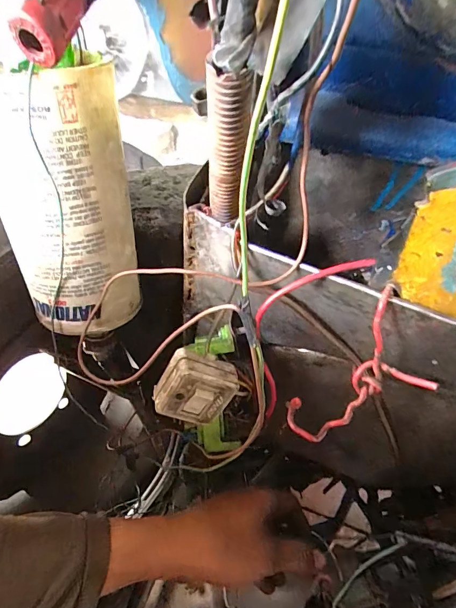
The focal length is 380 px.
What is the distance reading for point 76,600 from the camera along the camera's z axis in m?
0.216

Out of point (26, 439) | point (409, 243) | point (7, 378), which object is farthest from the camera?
point (26, 439)

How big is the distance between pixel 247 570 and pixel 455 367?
0.640 ft

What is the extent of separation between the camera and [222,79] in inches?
6.56

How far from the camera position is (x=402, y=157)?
25.2cm

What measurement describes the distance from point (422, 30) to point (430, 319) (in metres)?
0.144

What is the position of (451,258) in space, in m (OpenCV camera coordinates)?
(0.110, -0.020, 0.204)

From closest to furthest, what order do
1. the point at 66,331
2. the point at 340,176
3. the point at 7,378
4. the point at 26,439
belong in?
the point at 66,331, the point at 340,176, the point at 7,378, the point at 26,439

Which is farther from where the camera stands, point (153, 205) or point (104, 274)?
point (153, 205)

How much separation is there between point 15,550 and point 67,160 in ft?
0.784

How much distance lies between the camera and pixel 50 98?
0.655 ft

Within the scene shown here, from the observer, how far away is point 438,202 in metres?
0.190

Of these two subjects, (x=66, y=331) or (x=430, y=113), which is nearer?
(x=430, y=113)

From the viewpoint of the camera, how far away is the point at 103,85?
0.217m

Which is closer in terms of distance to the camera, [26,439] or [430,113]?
[430,113]

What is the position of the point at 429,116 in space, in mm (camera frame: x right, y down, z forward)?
(110, -101, 239)

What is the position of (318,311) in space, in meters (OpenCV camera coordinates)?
(0.059, 0.008, 0.263)

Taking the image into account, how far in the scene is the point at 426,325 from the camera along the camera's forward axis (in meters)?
0.226

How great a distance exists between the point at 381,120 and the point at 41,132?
0.191 m

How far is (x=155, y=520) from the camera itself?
0.254 meters

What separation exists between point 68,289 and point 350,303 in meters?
0.185

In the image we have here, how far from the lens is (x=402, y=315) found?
22.9 cm

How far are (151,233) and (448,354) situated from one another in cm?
22.2
